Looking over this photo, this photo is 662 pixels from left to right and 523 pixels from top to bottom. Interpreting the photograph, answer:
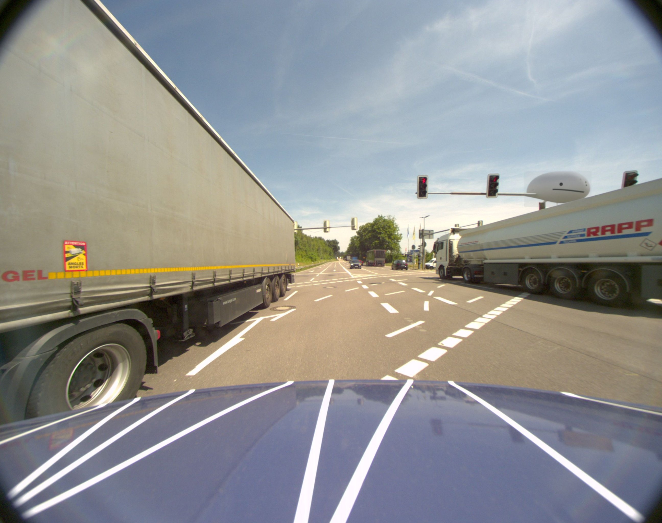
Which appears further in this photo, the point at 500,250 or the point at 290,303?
the point at 500,250

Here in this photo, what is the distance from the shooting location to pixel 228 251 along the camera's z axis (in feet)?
16.0

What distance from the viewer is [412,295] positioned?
11.2 meters

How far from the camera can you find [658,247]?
5.67 meters

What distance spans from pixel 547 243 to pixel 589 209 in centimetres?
159

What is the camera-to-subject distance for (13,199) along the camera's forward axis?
157cm

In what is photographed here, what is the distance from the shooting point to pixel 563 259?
8.17 m

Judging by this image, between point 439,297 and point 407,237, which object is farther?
point 407,237

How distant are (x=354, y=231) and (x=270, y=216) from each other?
1668cm

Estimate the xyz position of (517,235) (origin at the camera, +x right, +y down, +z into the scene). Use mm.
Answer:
(8360, -1269, 10482)

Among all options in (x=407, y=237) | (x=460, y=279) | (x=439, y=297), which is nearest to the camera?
(x=439, y=297)

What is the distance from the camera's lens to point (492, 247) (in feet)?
39.6

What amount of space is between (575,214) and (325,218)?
18.1m

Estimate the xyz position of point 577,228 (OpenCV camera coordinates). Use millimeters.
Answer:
(8149, -1170, 7712)

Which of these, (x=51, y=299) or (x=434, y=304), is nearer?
(x=51, y=299)

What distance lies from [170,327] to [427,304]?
26.4 feet

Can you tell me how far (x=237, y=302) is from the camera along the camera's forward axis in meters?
5.28

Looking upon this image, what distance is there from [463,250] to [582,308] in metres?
9.31

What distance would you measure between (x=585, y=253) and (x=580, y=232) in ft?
2.40

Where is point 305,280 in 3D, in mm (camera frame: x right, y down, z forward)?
(-2309, 1432, 20107)

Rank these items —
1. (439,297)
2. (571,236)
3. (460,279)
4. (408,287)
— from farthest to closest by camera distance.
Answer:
1. (460,279)
2. (408,287)
3. (439,297)
4. (571,236)

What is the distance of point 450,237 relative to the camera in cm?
1699

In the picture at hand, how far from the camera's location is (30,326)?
5.44 ft
